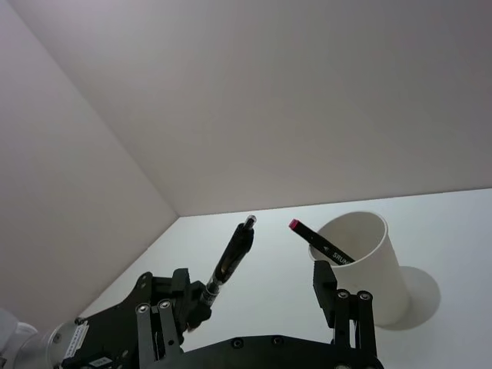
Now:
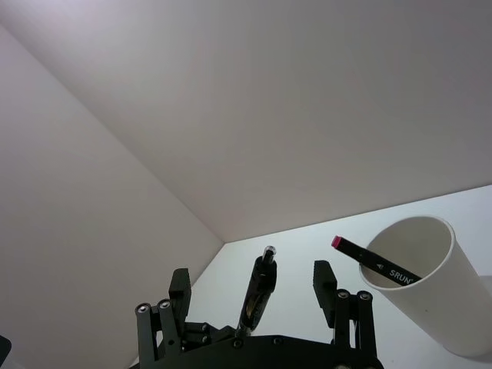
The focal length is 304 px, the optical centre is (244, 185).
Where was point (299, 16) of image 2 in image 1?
[289, 15]
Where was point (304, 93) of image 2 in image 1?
[281, 86]
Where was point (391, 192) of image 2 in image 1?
[342, 188]
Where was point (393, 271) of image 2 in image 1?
[335, 254]
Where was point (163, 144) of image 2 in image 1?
[132, 110]
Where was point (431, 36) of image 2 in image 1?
[397, 60]
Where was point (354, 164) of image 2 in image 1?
[315, 159]
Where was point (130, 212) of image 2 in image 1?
[87, 173]
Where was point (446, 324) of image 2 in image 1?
hidden
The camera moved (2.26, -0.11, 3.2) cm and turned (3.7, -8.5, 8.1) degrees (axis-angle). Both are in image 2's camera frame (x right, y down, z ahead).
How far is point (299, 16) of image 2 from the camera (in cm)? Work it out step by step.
Match in image 1: (289, 15)
Lens distortion: small
With the camera's turn undone = (289, 15) rotated by (-3.7, 8.5, -8.1) degrees = (311, 28)
Shift in x = 311 − 299 = 12 px
Pixels from centre = 311 − 244 = 67 px
Depth = (focal length × move right − pixels from centre × move ahead) / shift = (304 × 2.26 − 67 × 3.2) / 12 = (687.04 − 214.4) / 12 = 472.64 / 12 = 39.4 cm
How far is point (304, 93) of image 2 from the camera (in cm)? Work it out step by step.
Match in image 1: (281, 86)
Lens distortion: small
With the camera's turn undone = (281, 86) rotated by (-3.7, 8.5, -8.1) degrees = (313, 98)
Shift in x = 313 − 304 = 9 px, too small to triangulate
Depth by eye ≈ 47.7 cm
